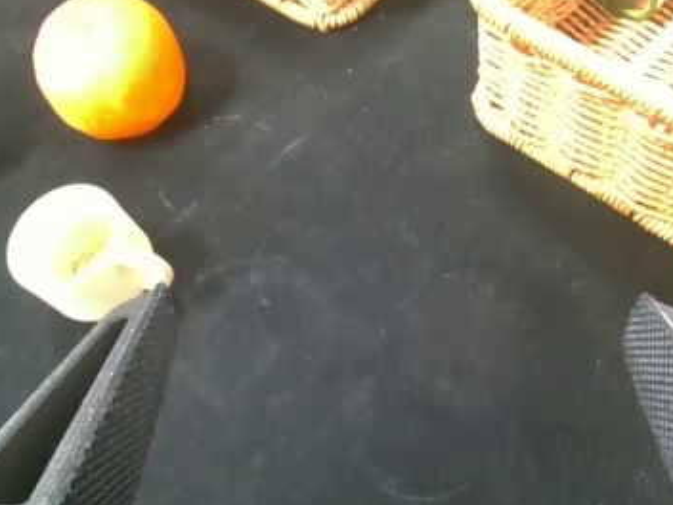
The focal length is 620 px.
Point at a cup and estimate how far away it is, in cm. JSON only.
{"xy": [83, 251], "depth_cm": 27.2}
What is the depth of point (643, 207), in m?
0.256
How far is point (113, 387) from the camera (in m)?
0.102
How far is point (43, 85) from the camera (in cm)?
31.2
